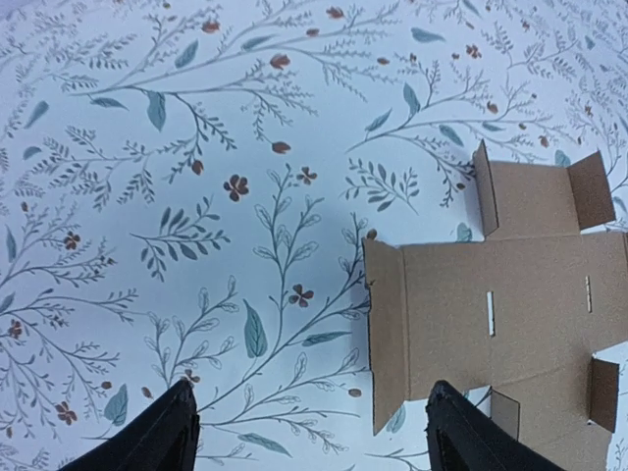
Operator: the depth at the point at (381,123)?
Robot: 8.8 inches
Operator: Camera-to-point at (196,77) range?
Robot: 8.9 inches
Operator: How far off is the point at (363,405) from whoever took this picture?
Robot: 7.3 inches
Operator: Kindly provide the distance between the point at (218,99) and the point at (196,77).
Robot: 1.2 inches
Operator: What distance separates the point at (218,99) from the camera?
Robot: 8.8 inches
